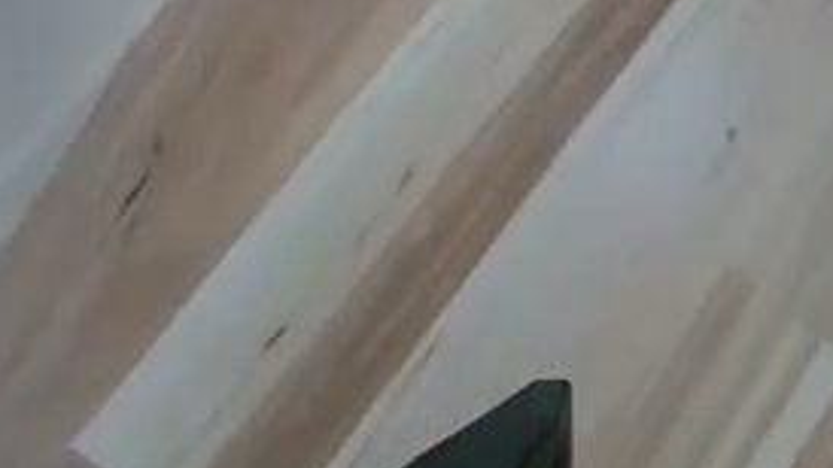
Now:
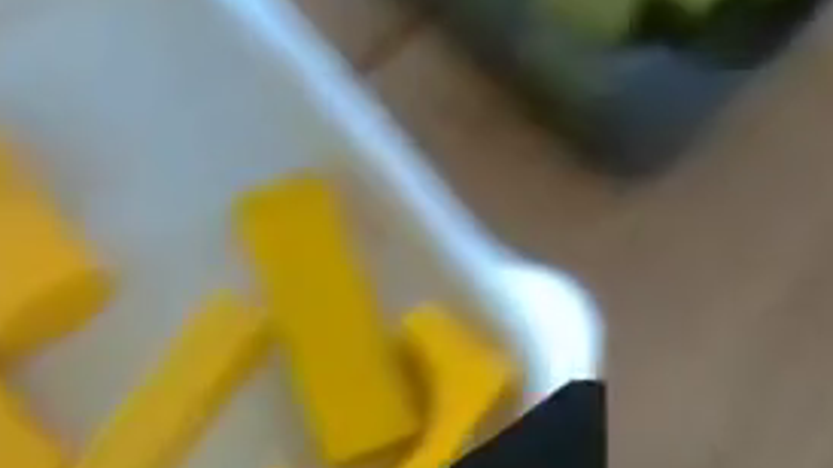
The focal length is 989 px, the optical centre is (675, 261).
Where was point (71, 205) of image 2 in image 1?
out of view
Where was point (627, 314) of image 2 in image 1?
out of view
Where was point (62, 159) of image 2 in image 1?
out of view
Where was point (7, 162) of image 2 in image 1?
out of view
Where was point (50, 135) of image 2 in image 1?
out of view
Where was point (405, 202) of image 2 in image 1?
out of view
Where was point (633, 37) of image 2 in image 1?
out of view
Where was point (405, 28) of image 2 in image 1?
out of view
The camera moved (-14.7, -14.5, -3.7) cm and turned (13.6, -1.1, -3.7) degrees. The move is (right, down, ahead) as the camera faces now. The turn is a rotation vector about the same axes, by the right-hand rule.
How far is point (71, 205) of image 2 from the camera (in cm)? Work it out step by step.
Same point in image 1: out of view, so can't triangulate
Depth by eye ≈ 25.9 cm
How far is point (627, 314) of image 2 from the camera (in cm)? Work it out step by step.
Same point in image 1: out of view, so can't triangulate
Depth by eye ≈ 29.2 cm
